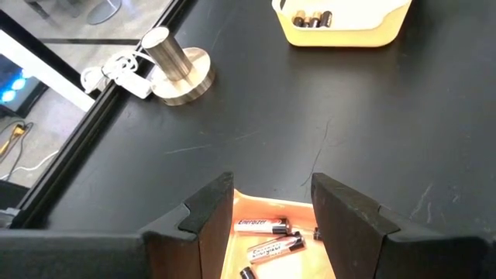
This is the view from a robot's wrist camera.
[INFO] remaining fingertip advance to the dark battery at column 326, row 18 (cm): 32.6
[INFO] jaws-to-yellow tray at column 376, row 33 translation (cm; use signs: + is left and up and forward): (-15.5, 7.8, 26.1)
[INFO] the dark battery at column 326, row 18 lateral side relative to the gripper: right
[INFO] fingers to the orange tray at column 305, row 263 forward along the gripper's axis (cm): 7.9
[INFO] sideways and up-down fingertip shift to the orange tray at column 305, row 263 (cm; use signs: + is left and up): (-4.0, -12.6)
[INFO] gripper line to the dark battery at column 326, row 18, vertical (wrist cam) (cm; use signs: + is up): 10.2
